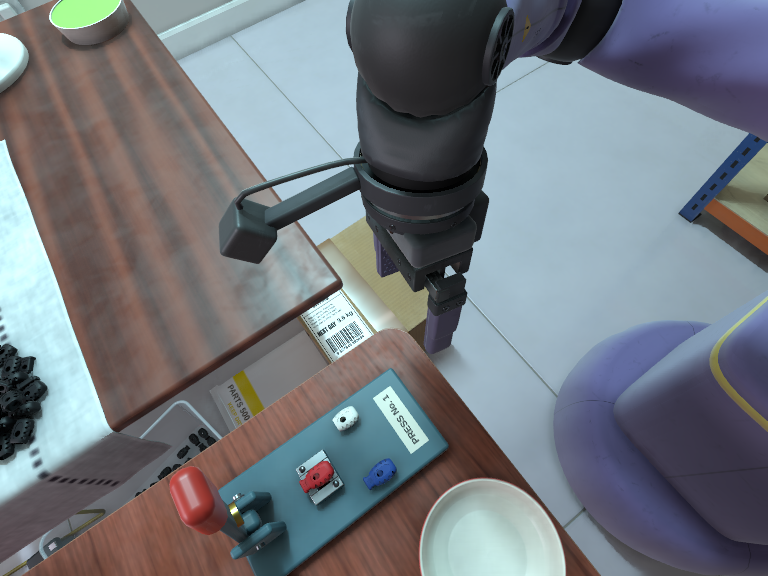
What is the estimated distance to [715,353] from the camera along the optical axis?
1.560 ft

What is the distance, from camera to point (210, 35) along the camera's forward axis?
159.0cm

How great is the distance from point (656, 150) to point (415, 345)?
118.7cm

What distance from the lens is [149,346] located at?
43.8 centimetres

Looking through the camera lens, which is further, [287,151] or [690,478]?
[287,151]

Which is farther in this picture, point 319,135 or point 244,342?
point 319,135

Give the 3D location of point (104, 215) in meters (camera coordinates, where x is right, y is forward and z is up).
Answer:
(-0.343, 0.522, 0.089)

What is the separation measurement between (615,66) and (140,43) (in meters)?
0.71

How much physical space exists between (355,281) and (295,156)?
63.4 cm

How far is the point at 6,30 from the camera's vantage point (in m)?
0.72

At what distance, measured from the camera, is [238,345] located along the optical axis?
0.43m

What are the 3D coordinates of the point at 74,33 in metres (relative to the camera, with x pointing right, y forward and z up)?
(-0.485, 0.666, 0.399)

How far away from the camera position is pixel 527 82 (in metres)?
1.39

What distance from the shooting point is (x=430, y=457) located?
1.221 ft

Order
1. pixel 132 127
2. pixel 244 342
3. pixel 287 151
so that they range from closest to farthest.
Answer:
pixel 244 342
pixel 132 127
pixel 287 151

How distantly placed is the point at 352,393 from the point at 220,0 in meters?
1.70

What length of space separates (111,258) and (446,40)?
483 millimetres

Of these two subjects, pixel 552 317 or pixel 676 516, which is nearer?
pixel 676 516

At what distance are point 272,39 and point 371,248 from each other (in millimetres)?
1162

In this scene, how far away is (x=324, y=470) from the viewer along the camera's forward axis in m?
0.35

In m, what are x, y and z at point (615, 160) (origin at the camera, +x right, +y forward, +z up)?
(0.665, 1.222, 0.366)

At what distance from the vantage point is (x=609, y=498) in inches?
27.92

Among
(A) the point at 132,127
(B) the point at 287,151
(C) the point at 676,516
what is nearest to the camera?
(A) the point at 132,127
